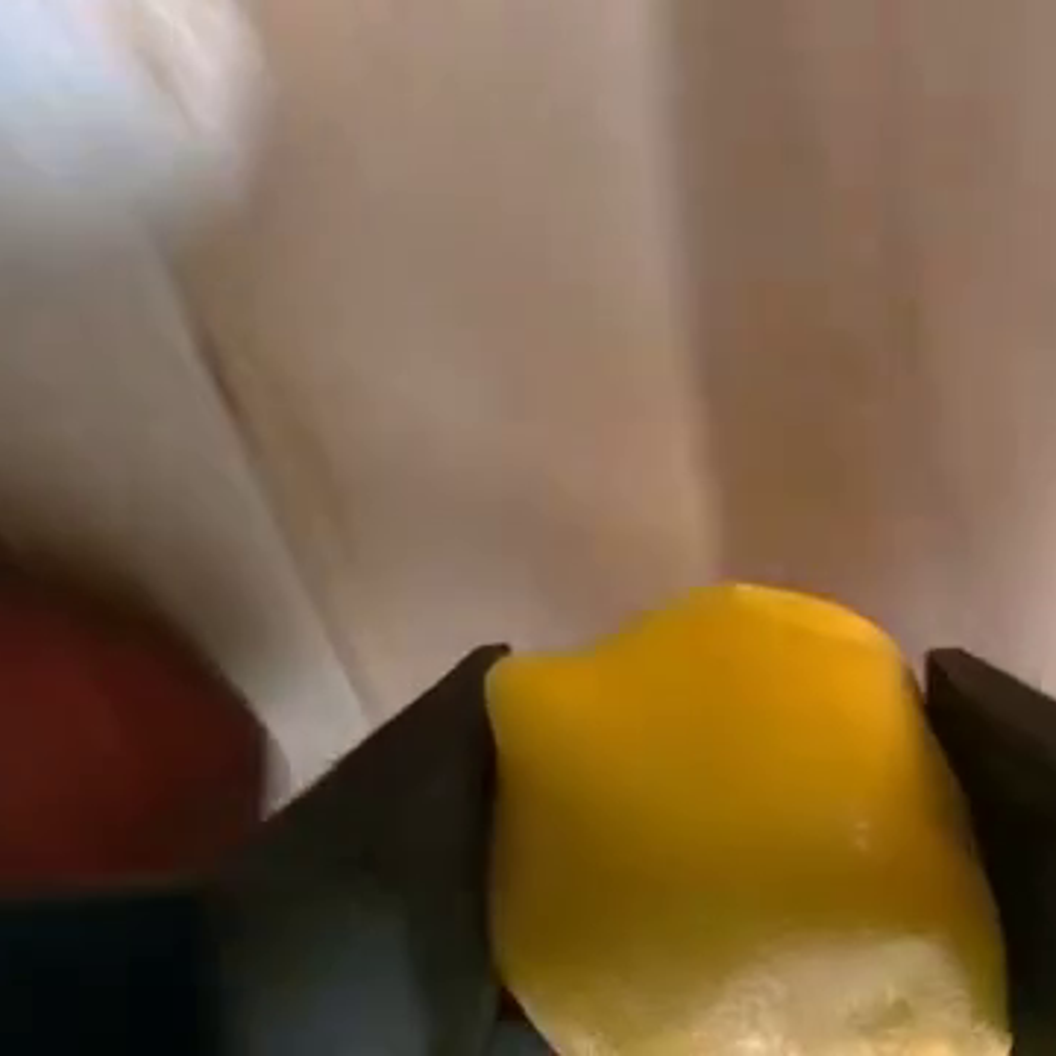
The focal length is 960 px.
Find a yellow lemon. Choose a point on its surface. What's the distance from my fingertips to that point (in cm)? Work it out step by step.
Where the fingertips would meet: pixel (753, 694), depth ≈ 10.9 cm
Yellow lemon: pixel (743, 907), depth ≈ 8.0 cm
Ahead = object depth - fingertip depth = 8.0 - 10.9 = -2.9 cm
Right of the fingertips ≈ -0.4 cm
Down from the fingertips ≈ 1.3 cm
Total distance = sqrt(ahead^2 + right^2 + down^2) = sqrt((-2.9)^2 + (-0.4)^2 + 1.3^2) = 3.2 cm
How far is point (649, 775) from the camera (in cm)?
8.4
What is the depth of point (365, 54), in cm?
9.1
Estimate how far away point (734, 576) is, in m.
0.135
